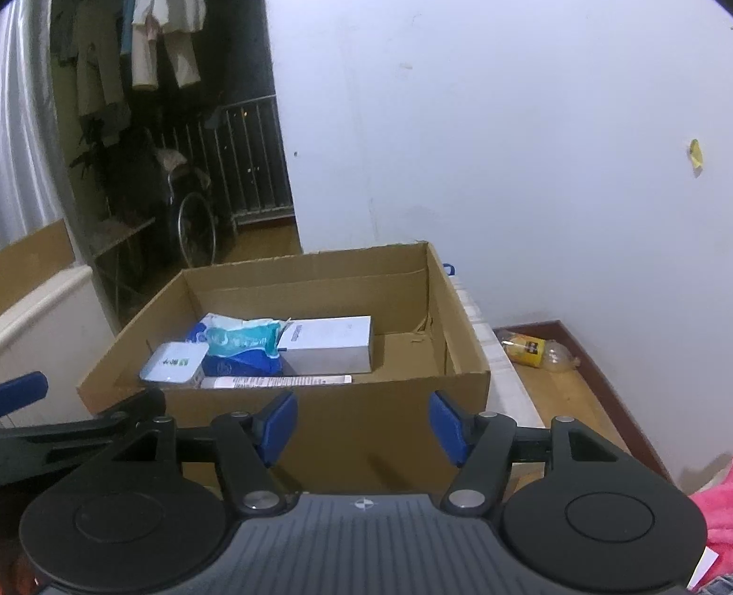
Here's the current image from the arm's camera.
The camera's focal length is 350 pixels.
Q1. The surface at (231,149) is how far from the camera? A rough figure will do.
A1. approx. 391 cm

Q2. Who's farther from the camera here, the surface at (224,32) or the surface at (620,377)?
A2. the surface at (224,32)

Q3. Depth check: is the surface at (423,426) in front of the surface at (423,124) from the camera's point of view? Reply YES or NO.
A3. YES

Q4. What depth would a depth sensor at the camera report for the surface at (521,57)? A rough figure will do.
A4. approx. 81 cm

Q5. What's the 3D distance the surface at (224,32) to the surface at (620,377)? A rough figure will do.
A5. approx. 487 cm

Q6. Please give distance of the surface at (521,57) from the surface at (423,124). A rough figure will do.
A6. approx. 39 cm

Q7. Give the depth of the surface at (228,111) relative to the camera. A rough figure will do.
A7. approx. 374 cm

Q8. Please give distance of the surface at (228,111) from the surface at (231,149). A rough figure will do.
A8. approx. 51 cm

